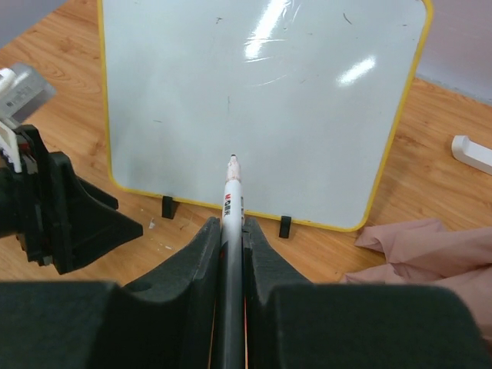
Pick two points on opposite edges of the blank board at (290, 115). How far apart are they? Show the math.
Actual span ~ 34.5 cm
Edges: (107, 115), (398, 115)
Apparent span = 398 - 107 = 291 px
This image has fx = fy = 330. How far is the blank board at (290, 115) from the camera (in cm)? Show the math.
Distance from the camera = focal length * actual span / apparent span = 330 * 34.5 / 291 = 39.1 cm
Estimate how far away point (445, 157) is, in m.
0.517
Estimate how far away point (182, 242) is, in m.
0.450
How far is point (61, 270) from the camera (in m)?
0.268
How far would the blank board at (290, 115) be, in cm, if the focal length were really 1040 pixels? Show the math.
Distance from the camera = focal length * actual span / apparent span = 1040 * 34.5 / 291 = 123.3 cm
